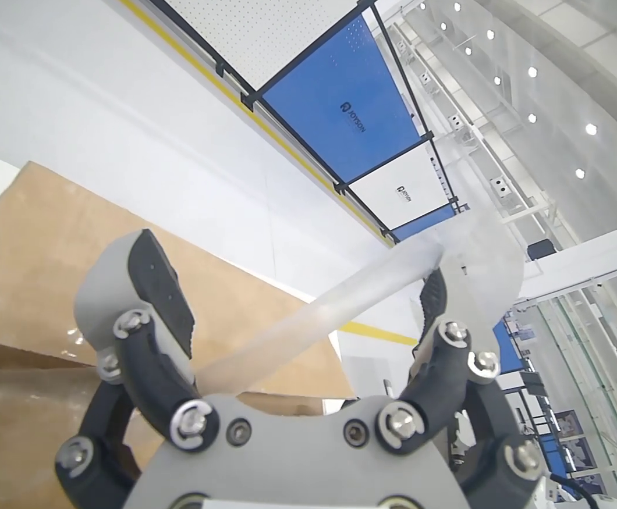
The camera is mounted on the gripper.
Query: What depth does the camera see the spot at pixel (314, 4) at? Answer in a sentence.
Result: The z-distance from the camera to the spot at pixel (314, 4) is 1.66 m.
Query: camera to the spot at pixel (47, 143) distance pls
Answer in a sentence.
Result: The range from the camera to the spot at pixel (47, 143) is 0.83 m.
Query: Which is the far one, the spot at pixel (11, 167) or the spot at pixel (511, 47)? Answer in a sentence.
Result: Depth comparison of the spot at pixel (11, 167) and the spot at pixel (511, 47): the farther is the spot at pixel (511, 47).
Query: Give me the depth of the spot at pixel (174, 141). Answer in a sentence.
Result: The distance between the lens and the spot at pixel (174, 141) is 1.33 m.
Query: The spot at pixel (272, 269) and the spot at pixel (243, 316): which one is nearer to the camera? Answer in a sentence.
Result: Between the spot at pixel (272, 269) and the spot at pixel (243, 316), the one closer to the camera is the spot at pixel (243, 316).
Query: How far apart, point to point, are the spot at pixel (511, 47) and the spot at pixel (11, 167)? Answer in a sentence.
Result: The estimated distance from the spot at pixel (11, 167) to the spot at pixel (511, 47) is 11.84 m.
